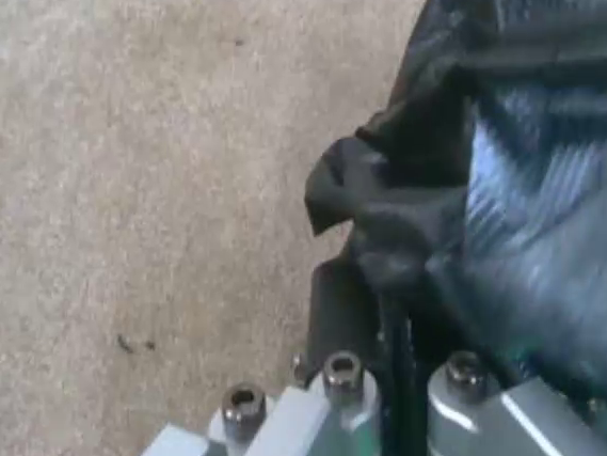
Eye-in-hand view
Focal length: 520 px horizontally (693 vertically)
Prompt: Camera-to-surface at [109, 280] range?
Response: 36.1 centimeters

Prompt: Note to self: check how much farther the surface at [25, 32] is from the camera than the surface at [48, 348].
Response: 6.9 centimeters

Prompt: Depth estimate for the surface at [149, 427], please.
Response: 33.4 centimeters

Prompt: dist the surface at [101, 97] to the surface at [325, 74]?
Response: 17.5 centimeters

